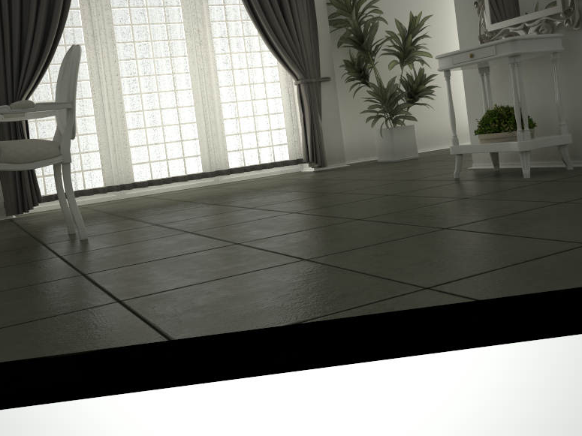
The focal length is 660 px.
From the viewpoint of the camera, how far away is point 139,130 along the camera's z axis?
6038mm

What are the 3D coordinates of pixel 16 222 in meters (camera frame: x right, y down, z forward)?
(-2.15, 0.04, 5.18)

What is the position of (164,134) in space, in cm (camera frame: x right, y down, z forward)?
(-119, -78, 619)

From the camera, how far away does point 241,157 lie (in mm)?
6510

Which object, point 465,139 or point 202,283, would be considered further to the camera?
point 465,139

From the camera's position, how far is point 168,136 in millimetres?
6256

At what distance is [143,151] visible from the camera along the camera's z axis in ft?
19.9

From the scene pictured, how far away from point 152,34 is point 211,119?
3.24 feet

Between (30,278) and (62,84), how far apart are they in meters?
1.65

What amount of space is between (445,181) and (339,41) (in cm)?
314

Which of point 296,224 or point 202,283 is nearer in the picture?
point 202,283

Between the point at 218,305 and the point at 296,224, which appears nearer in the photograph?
the point at 218,305

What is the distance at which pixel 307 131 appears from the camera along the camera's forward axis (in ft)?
21.7

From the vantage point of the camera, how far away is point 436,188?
3.82 meters

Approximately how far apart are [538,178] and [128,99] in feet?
12.5

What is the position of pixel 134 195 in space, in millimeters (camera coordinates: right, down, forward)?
(-1519, -218, 6401)

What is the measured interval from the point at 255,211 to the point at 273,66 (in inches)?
125

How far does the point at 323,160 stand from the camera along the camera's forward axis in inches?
267

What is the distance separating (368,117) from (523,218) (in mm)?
4639

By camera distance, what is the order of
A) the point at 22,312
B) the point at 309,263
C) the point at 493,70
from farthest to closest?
the point at 493,70
the point at 309,263
the point at 22,312

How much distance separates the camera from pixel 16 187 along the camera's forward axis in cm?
549

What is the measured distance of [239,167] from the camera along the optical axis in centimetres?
651

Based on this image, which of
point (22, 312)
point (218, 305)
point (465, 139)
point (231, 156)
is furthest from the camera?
point (465, 139)
